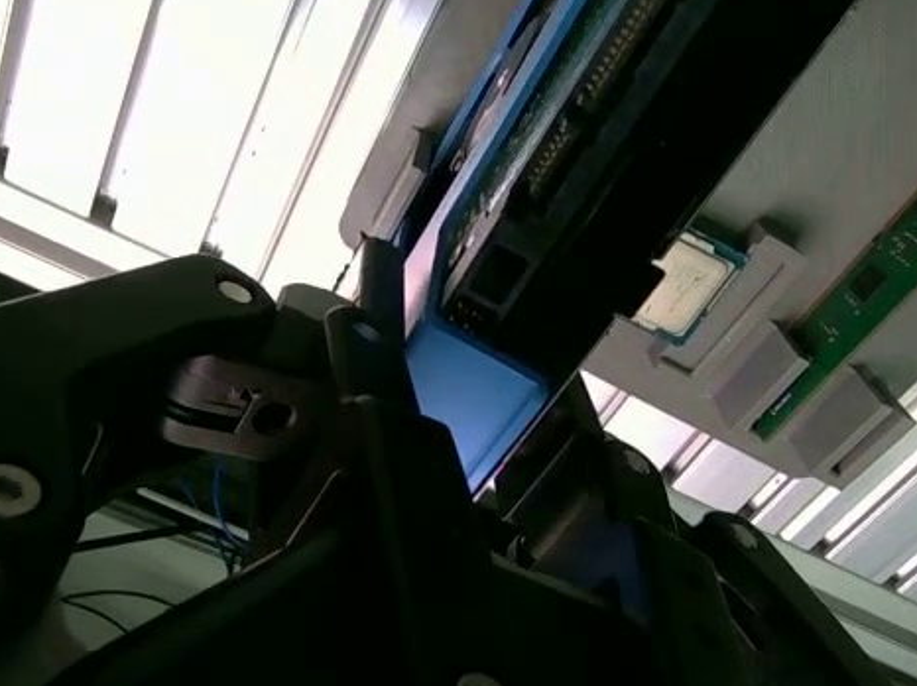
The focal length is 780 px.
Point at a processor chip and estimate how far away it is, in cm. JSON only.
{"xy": [681, 282], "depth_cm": 24.8}
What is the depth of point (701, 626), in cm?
8.4
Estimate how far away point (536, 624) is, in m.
0.081
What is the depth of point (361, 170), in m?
0.249
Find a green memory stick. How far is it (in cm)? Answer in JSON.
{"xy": [904, 246], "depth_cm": 23.5}
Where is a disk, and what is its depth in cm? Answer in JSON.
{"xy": [546, 126], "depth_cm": 10.5}
